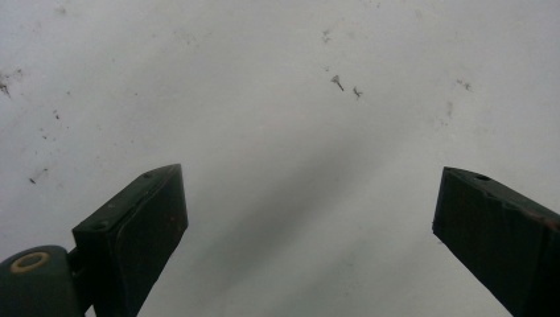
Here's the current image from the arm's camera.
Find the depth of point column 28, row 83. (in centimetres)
12.5 centimetres

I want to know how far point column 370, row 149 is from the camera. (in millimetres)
154 millimetres

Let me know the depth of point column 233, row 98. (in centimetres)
13.8 centimetres

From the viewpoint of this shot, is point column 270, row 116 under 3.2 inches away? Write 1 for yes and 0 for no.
0

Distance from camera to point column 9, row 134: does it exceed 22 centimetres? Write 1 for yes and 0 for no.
0

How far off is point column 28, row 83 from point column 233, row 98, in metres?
0.089 metres

